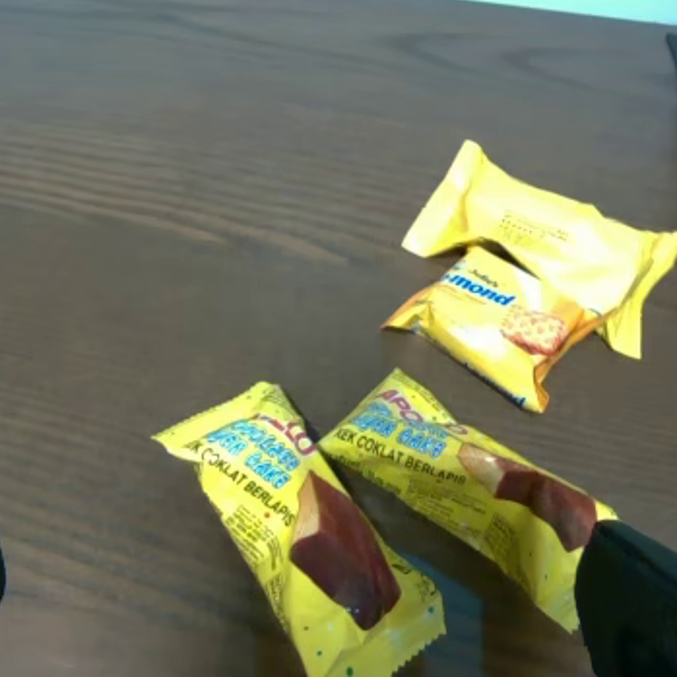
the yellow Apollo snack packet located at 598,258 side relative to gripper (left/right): right
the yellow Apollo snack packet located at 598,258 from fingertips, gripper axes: right by 13.9 cm, down by 2.3 cm, forward by 19.4 cm
